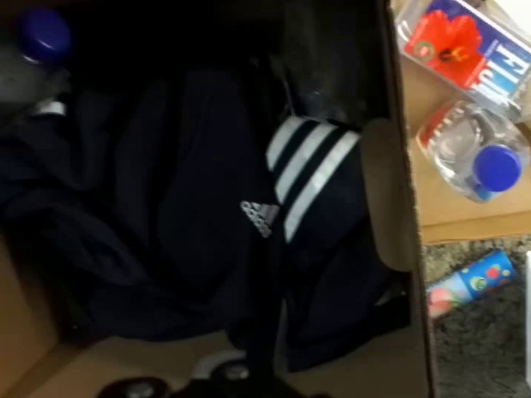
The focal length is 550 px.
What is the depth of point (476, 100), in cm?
46.0
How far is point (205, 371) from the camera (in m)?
0.50
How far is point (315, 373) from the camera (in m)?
0.47
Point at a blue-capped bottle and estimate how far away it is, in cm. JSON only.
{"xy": [483, 147], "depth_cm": 38.9}
